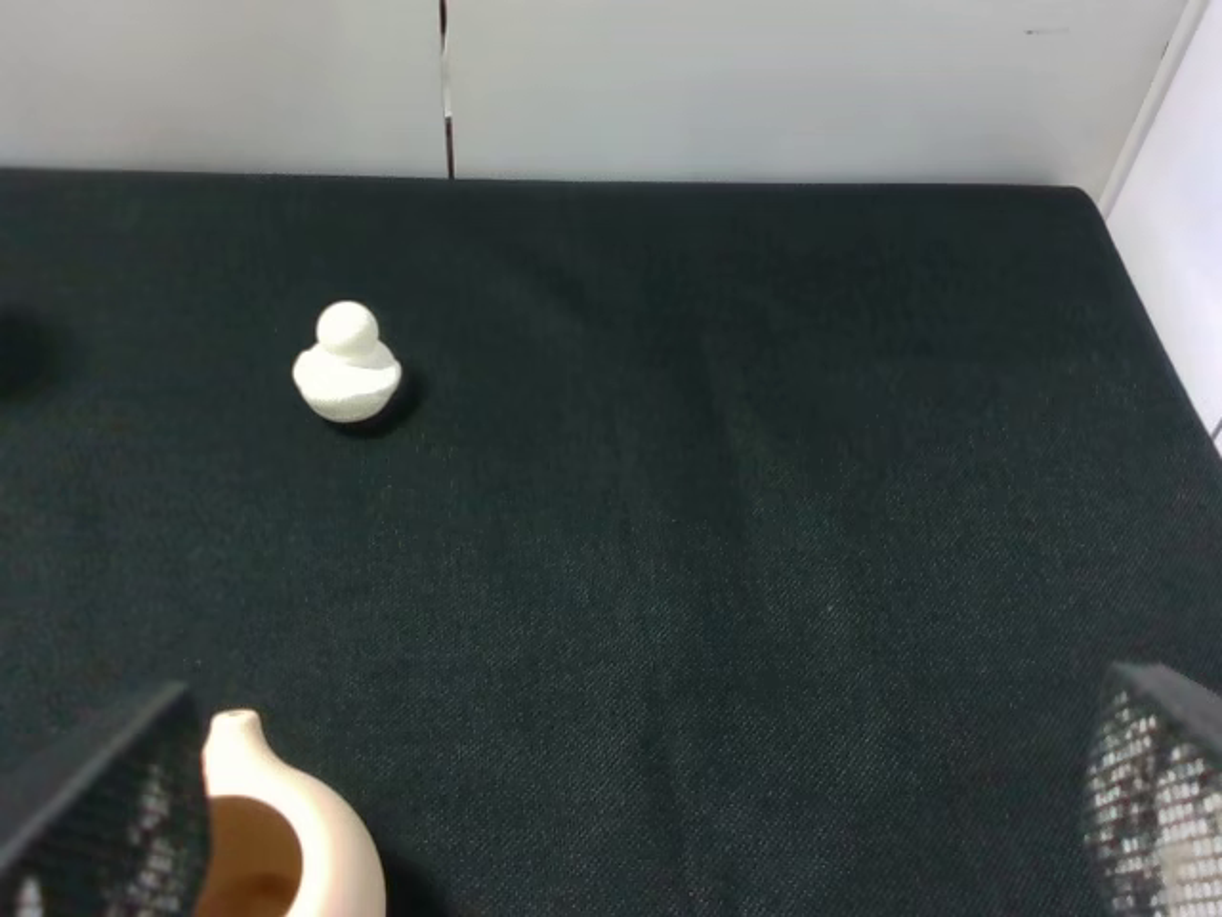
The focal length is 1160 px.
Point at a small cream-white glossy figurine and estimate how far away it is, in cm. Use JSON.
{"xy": [350, 373], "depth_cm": 50.9}
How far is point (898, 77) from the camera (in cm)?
62.6
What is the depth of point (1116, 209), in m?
0.684
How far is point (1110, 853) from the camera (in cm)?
12.4
